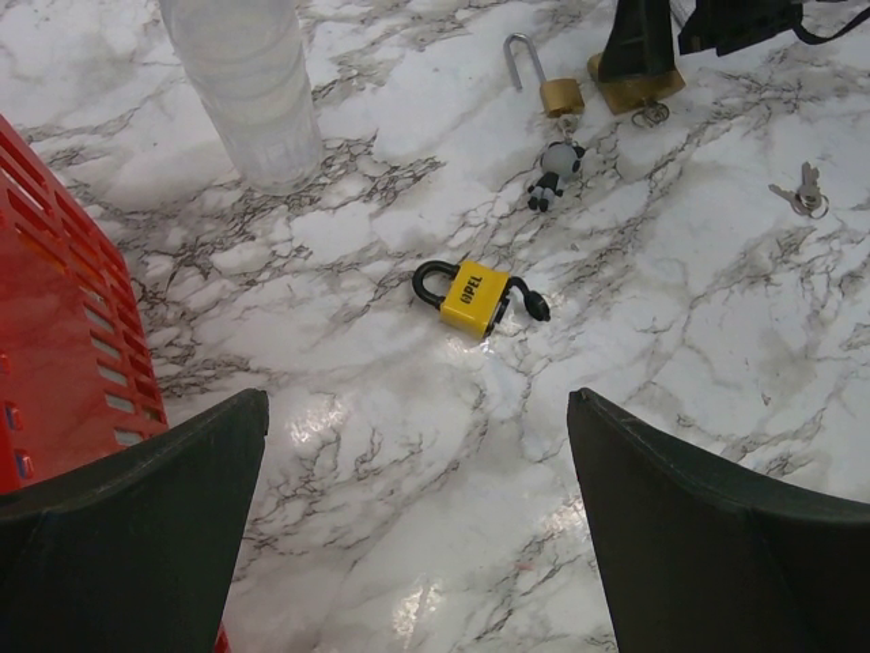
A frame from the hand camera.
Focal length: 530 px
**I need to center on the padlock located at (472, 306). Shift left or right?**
Right.

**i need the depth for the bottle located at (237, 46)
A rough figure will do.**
Approx. 250 mm.

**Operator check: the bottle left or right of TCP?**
Left.

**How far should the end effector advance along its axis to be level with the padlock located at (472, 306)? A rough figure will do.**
Approx. 161 mm.

